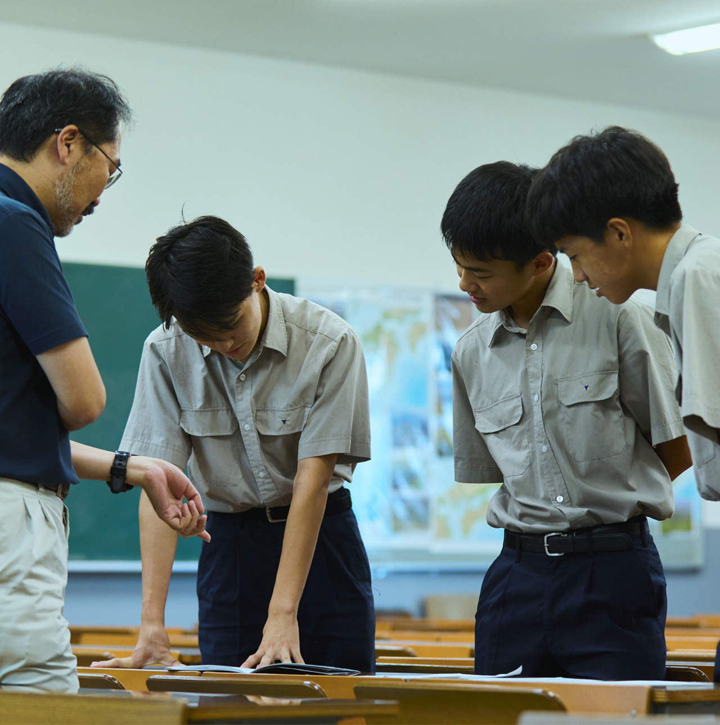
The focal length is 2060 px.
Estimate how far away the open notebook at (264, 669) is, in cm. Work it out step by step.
Endpoints: (166, 667), (360, 672)
Actual size ~ 35.0 cm
Apparent size = sqrt((360 - 166)**2 + (672 - 667)**2) = 194 px
Depth = focal length * actual size / apparent size = 2060 * 35.0 / 194 = 371.6 cm
